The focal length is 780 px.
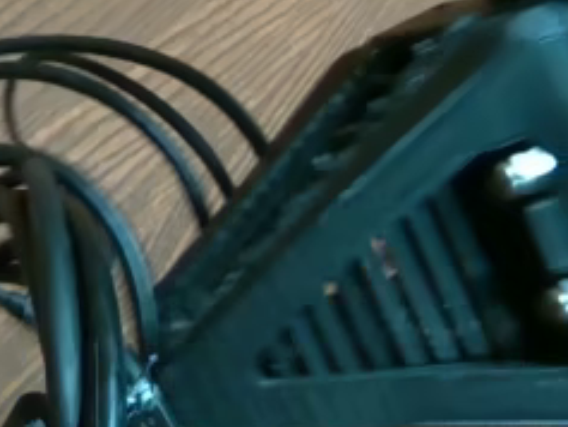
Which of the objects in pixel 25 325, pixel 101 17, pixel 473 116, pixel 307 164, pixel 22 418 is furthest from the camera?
pixel 101 17

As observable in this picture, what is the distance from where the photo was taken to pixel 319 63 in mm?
582

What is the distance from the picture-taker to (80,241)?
9.5 centimetres

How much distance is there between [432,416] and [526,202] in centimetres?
3.6

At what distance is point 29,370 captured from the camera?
296 mm

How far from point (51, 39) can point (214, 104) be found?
11.1cm

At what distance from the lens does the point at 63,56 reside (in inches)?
15.58

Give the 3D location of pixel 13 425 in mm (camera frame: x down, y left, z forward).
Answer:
(23, 29, 80)

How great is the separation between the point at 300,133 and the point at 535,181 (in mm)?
48

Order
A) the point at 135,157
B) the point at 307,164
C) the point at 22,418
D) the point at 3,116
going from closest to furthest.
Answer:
the point at 22,418 < the point at 307,164 < the point at 3,116 < the point at 135,157

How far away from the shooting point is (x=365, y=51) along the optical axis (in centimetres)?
16.4

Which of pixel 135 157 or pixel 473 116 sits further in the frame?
pixel 135 157

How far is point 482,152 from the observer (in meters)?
0.121

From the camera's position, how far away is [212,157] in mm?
438

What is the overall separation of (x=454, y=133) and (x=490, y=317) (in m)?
0.031

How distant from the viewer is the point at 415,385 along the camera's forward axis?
0.426 feet

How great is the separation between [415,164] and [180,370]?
0.047 metres

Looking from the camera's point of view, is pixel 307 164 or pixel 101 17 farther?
pixel 101 17

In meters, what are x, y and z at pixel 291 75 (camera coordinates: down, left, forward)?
(-0.095, -0.003, 0.548)

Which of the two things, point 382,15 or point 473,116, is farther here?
point 382,15

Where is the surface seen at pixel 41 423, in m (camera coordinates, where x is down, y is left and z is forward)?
(0.023, 0.026, 0.081)

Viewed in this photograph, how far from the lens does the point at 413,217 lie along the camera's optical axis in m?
0.125
